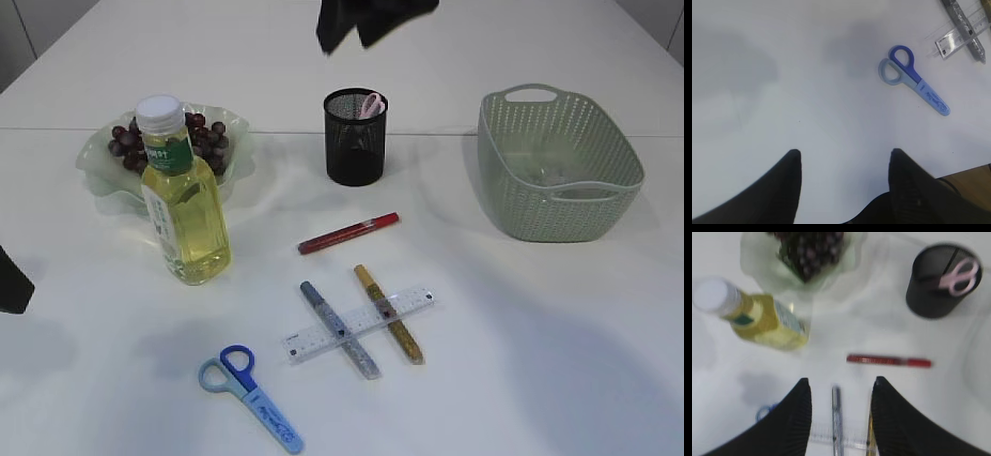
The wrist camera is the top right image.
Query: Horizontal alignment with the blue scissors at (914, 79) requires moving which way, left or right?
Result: right
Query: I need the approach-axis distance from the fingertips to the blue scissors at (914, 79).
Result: approximately 17.0 centimeters
